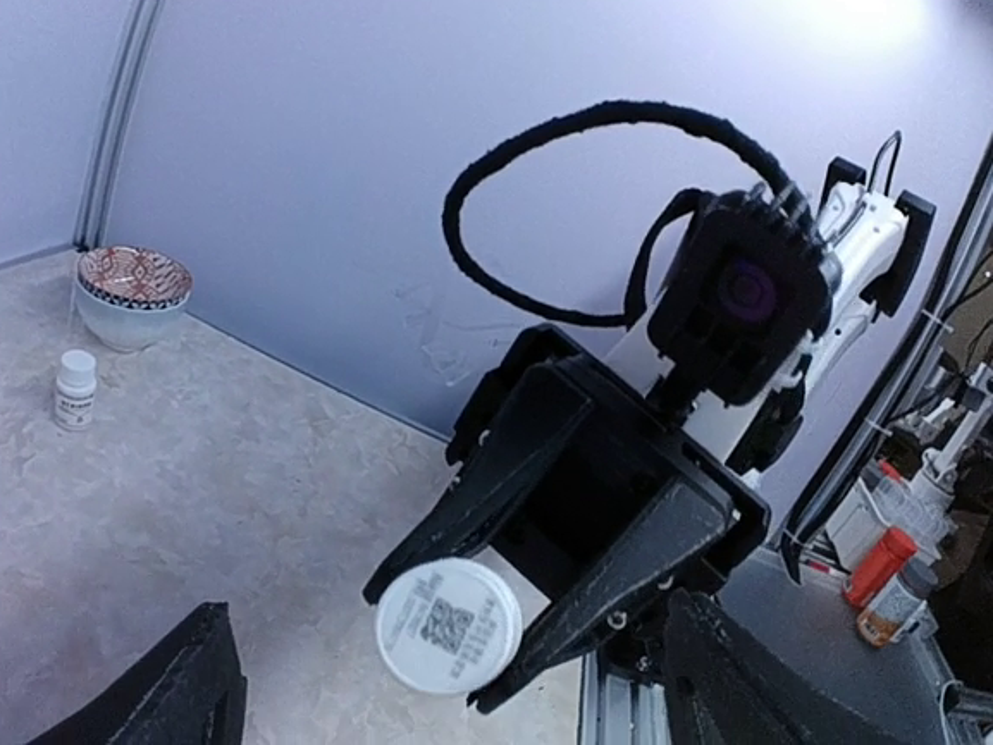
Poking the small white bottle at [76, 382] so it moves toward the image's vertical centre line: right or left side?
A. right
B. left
B
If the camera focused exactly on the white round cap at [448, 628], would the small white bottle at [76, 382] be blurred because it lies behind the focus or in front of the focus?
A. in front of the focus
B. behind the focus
B
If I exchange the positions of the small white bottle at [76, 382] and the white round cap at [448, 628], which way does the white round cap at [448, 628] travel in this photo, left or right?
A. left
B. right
A
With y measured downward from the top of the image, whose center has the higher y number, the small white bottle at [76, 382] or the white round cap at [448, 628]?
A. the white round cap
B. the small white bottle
A
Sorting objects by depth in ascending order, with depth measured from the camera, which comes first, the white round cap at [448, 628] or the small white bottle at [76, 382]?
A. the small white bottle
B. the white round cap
B
